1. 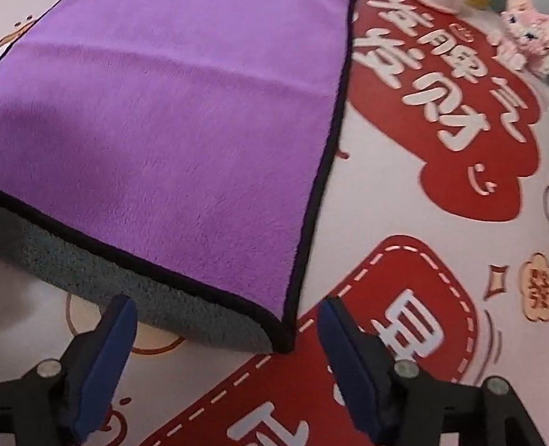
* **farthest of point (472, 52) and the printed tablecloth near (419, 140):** Point (472, 52)
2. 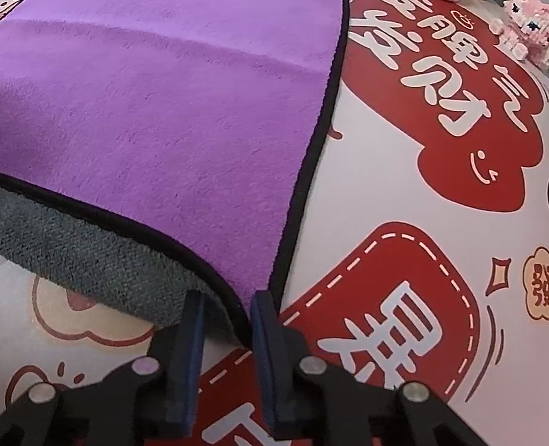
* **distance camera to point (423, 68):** 23.6 cm
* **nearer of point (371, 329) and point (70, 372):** Point (70, 372)
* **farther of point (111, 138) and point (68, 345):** Point (111, 138)
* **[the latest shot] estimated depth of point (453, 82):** 23.7 cm
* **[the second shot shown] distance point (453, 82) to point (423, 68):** 2.9 cm
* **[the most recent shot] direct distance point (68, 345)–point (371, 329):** 13.9 cm
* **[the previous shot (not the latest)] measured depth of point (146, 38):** 22.3 cm
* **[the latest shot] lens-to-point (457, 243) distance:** 17.8 cm
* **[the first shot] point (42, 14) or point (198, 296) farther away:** Point (42, 14)
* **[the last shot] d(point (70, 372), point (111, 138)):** 11.9 cm
